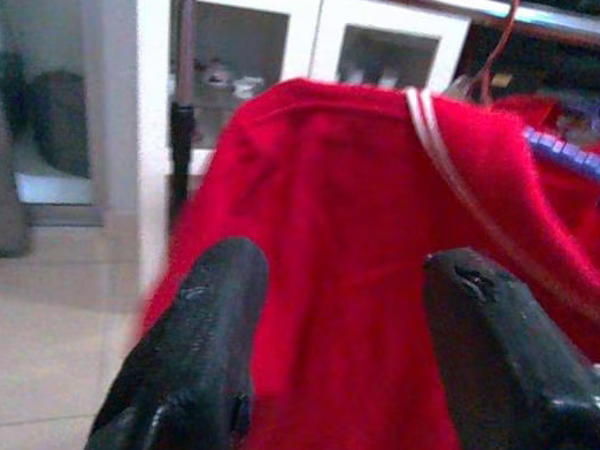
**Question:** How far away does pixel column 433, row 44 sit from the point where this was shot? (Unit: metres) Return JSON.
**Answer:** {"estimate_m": 1.077}

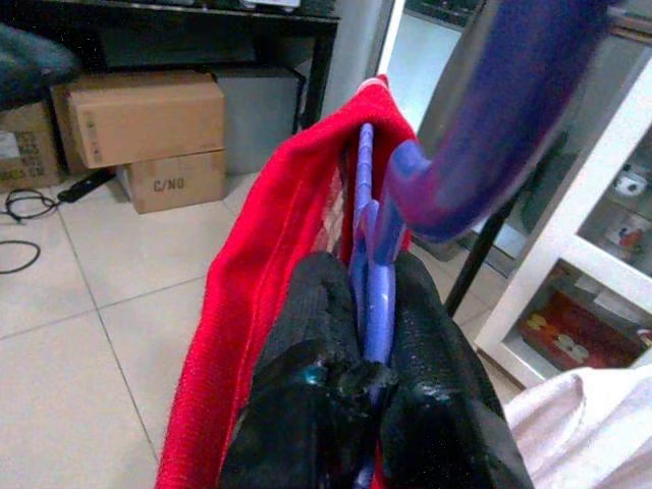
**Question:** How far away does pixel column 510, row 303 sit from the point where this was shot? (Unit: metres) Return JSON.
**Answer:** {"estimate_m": 1.003}

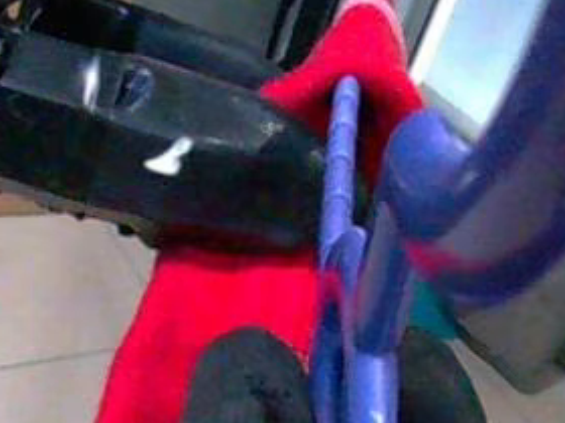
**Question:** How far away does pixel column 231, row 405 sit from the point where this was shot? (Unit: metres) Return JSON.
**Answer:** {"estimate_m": 0.068}

